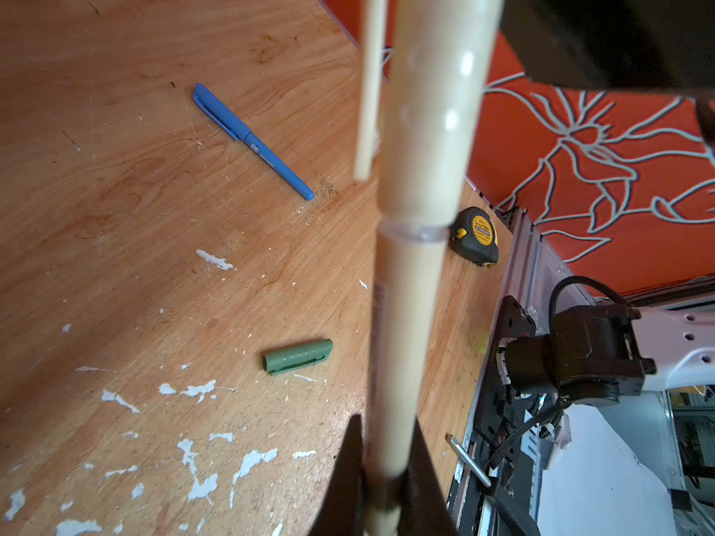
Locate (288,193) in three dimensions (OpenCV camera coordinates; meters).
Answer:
(-0.067, -0.071, 0.305)

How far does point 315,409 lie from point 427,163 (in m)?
0.245

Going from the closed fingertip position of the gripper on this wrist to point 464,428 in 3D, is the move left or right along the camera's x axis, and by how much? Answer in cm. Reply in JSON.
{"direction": "right", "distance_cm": 11.2}

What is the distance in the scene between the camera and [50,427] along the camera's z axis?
0.180 m

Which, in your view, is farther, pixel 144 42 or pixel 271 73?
pixel 271 73

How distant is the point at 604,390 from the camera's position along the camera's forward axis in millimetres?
269

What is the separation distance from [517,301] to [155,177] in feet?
1.566

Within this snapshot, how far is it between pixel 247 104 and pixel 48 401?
0.270 m

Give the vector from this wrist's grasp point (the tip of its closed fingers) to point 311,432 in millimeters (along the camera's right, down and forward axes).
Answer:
(-41, 74, 150)

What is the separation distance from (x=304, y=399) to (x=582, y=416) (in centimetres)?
44.6

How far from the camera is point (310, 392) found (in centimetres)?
25.5

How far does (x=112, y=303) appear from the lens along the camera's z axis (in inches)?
8.25

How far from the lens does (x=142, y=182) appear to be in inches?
9.49

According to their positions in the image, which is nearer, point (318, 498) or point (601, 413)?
point (318, 498)

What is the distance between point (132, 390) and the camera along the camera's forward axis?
0.201 metres

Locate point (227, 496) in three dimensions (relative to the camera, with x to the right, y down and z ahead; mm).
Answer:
(-84, 140, 208)

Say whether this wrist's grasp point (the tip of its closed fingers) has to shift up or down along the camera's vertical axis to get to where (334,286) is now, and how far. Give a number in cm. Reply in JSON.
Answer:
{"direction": "up", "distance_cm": 3.1}

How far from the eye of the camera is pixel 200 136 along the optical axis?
0.908 ft

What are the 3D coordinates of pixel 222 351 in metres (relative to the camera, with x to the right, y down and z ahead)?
(-0.099, 0.057, 0.233)

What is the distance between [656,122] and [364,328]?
491 mm

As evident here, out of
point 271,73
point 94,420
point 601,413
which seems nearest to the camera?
point 94,420

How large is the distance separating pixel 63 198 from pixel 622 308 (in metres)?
0.471

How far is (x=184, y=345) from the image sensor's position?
222mm

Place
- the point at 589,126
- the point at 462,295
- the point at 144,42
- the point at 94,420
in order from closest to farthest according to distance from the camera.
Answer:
1. the point at 94,420
2. the point at 144,42
3. the point at 462,295
4. the point at 589,126

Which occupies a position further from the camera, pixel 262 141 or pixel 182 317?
pixel 262 141

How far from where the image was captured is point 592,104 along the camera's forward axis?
0.415 meters

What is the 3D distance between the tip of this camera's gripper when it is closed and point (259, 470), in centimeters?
16.8
